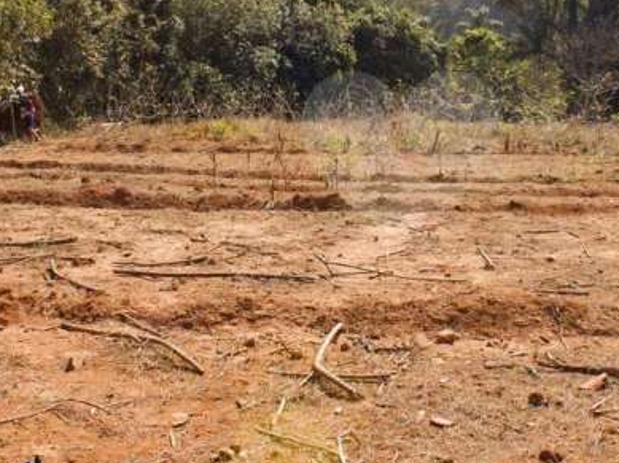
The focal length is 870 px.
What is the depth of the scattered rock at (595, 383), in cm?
404.7
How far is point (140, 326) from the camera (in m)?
4.678
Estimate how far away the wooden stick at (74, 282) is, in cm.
539.8
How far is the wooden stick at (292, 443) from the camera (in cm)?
351.0
